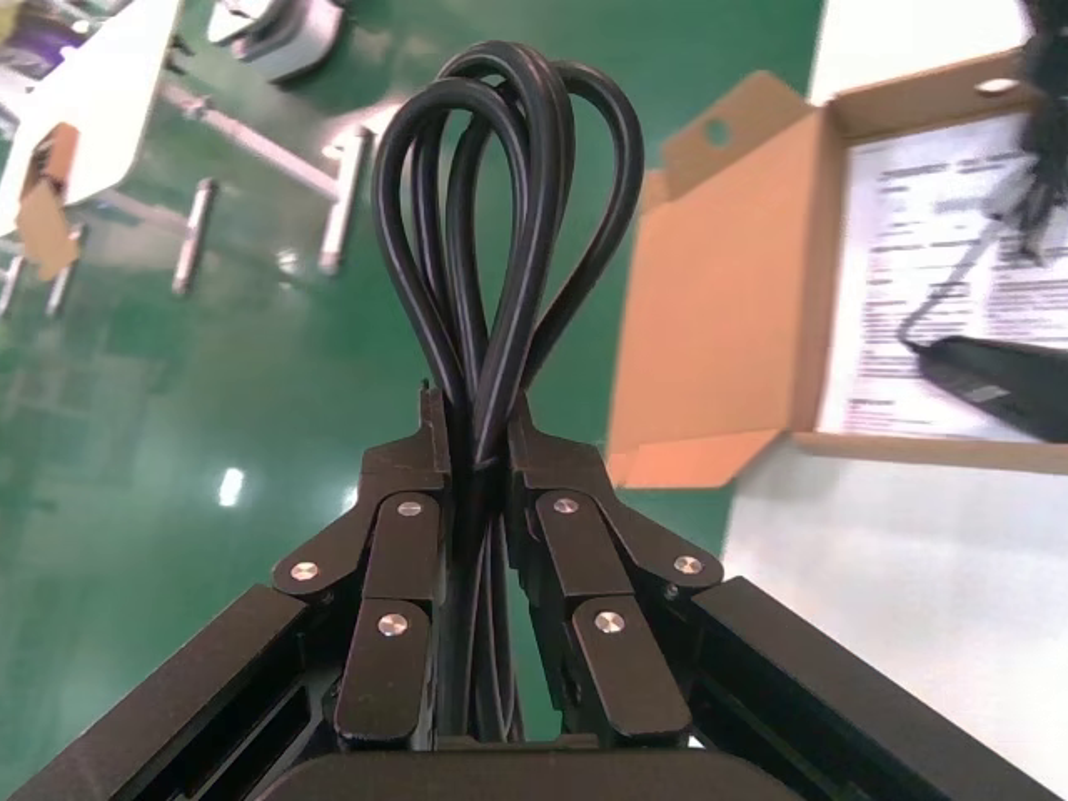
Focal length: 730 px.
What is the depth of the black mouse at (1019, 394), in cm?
41.8
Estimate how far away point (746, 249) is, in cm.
55.1
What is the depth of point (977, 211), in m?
0.461
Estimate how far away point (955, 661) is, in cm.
40.9
